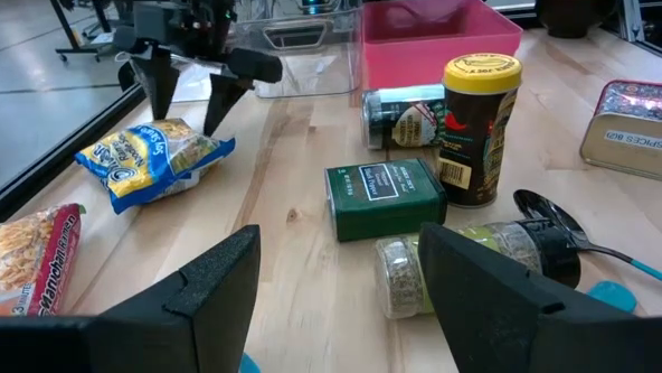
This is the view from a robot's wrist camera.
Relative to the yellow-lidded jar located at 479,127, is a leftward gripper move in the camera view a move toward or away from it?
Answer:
away from
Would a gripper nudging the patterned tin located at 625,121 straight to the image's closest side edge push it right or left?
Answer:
right
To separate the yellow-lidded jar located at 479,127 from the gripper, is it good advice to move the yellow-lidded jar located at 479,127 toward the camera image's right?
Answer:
yes
